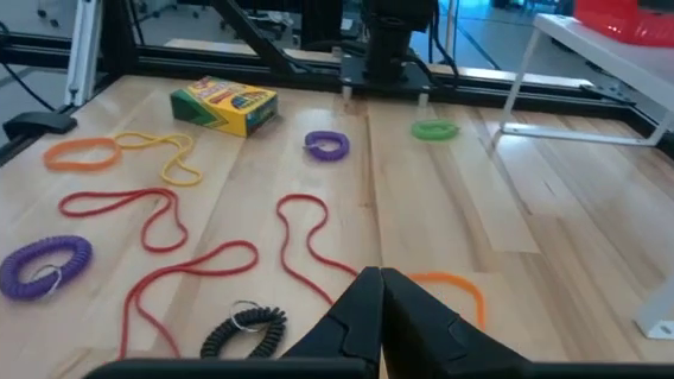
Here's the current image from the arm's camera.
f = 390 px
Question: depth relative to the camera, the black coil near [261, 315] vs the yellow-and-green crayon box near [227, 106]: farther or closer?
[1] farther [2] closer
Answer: [2]

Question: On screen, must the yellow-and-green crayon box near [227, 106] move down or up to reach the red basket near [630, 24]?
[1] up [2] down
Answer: [1]

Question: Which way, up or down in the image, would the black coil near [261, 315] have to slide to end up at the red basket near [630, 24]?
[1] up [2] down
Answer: [1]

